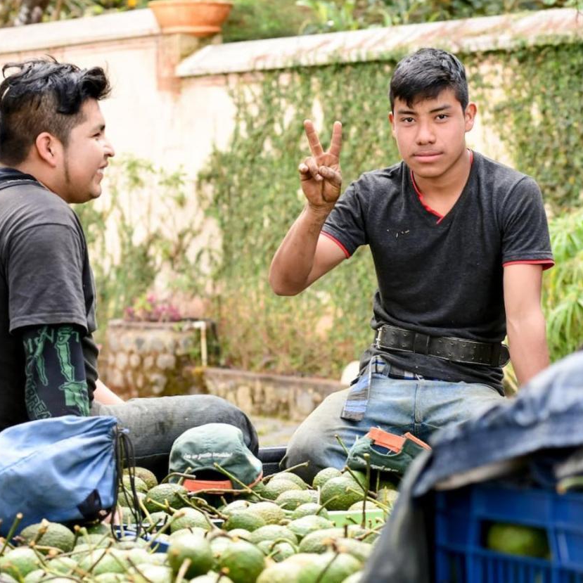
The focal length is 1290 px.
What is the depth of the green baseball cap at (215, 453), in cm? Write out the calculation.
Edge pixels: (168, 462), (262, 463)
Real size ≈ 26.9 cm
Size in the image = √((262 − 168)² + (463 − 462)²) = 94 px
Depth = focal length × real size / size in the image = 1290 × 26.9 / 94 = 369.2 cm
